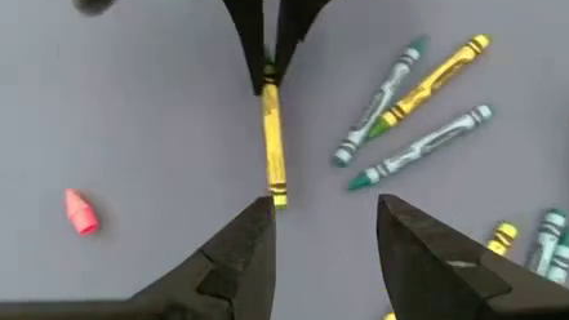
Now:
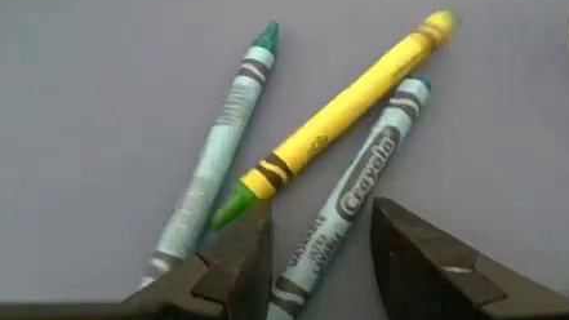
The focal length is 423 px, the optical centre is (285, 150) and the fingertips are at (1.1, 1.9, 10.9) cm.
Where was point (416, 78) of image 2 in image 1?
[487, 106]
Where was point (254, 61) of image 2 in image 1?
[409, 56]
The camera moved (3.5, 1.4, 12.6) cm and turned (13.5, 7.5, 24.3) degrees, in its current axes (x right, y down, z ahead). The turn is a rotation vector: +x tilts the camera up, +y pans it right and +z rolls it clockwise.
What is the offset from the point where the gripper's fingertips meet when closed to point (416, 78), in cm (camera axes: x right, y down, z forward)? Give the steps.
In image 1: (487, 106)
Lens distortion: small
Corrected for the turn = (487, 106) rotated by (-13.5, -7.5, -24.3) degrees = (408, 140)
Shift in y = 140 − 78 = 62 px
Pixels from centre = 140 − 150 = -10 px
Depth = (focal length × move down − pixels from centre × move ahead) / shift = (423 × 1.4 − (-10) × 12.6) / 62 = (592.2 − (-126)) / 62 = 718.2 / 62 = 11.6 cm
Right of the camera = (x − centre x) × depth / focal length = (416 − 285) × 11.6 / 423 = 3.6 cm
Down from the camera = (y − centre y) × depth / focal length = (78 − 150) × 11.6 / 423 = -2.0 cm
Offset = (right, down, depth) − fingertips = (3.6, -2.0, 11.6) − (1.1, 1.9, 10.9) = (2.5, -3.9, 0.7) cm
If I closed now, would that point be between the fingertips? no
